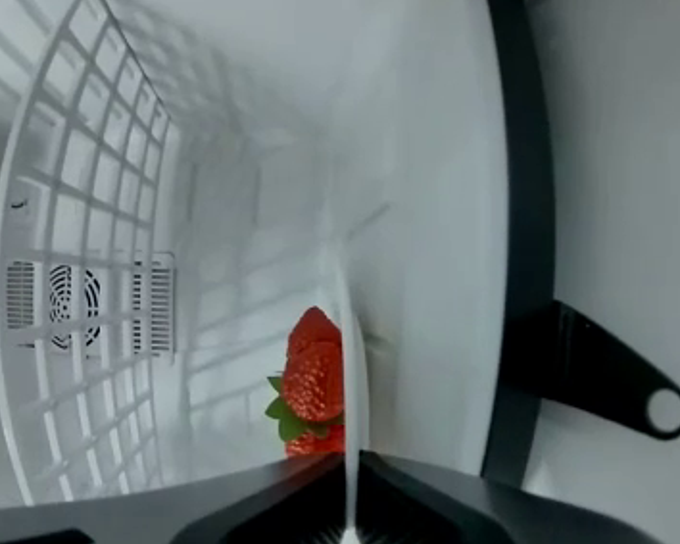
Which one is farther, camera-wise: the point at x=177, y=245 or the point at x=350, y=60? The point at x=177, y=245
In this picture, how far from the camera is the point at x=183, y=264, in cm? Approximately 25.2 cm
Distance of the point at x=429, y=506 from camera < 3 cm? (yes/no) No
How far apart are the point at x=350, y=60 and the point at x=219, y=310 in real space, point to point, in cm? Approximately 22.4 cm
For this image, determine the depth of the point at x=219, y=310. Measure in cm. Approximately 25.5 cm
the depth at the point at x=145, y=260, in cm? Approximately 23.6 cm
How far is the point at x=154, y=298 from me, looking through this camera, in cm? Approximately 24.0 cm
